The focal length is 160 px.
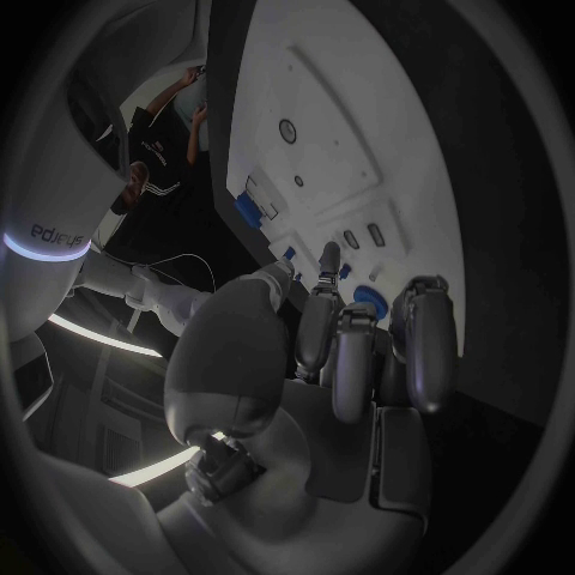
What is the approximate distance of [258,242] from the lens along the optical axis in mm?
514

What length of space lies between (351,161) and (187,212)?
4.054 feet

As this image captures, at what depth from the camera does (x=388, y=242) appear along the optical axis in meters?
0.140

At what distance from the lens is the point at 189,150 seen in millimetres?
859

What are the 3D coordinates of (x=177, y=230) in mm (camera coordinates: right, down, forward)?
(-808, -330, 982)

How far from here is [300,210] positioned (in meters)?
0.228

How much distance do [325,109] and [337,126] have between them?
1.4 cm

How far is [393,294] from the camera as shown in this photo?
196mm

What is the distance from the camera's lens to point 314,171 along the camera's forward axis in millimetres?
148

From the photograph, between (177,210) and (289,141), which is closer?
(289,141)

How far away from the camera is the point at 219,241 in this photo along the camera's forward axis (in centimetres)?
112.3

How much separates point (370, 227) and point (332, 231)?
0.194 ft

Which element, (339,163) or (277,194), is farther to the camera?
(277,194)

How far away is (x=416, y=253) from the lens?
130 millimetres

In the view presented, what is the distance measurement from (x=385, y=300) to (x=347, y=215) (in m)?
0.125

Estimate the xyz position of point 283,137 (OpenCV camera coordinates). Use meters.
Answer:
(-0.007, -0.123, 0.139)

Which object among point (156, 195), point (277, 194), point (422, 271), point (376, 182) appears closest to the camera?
point (376, 182)

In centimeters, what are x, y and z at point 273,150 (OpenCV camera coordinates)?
(-1.9, -12.7, 16.2)

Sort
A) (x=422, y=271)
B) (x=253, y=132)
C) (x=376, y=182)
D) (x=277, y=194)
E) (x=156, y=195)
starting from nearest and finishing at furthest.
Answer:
1. (x=376, y=182)
2. (x=422, y=271)
3. (x=253, y=132)
4. (x=277, y=194)
5. (x=156, y=195)

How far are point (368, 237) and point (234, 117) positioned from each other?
0.706 ft

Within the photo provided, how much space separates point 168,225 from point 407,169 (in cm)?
132.0

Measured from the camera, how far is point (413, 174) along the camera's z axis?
0.087 metres

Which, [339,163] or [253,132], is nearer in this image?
[339,163]
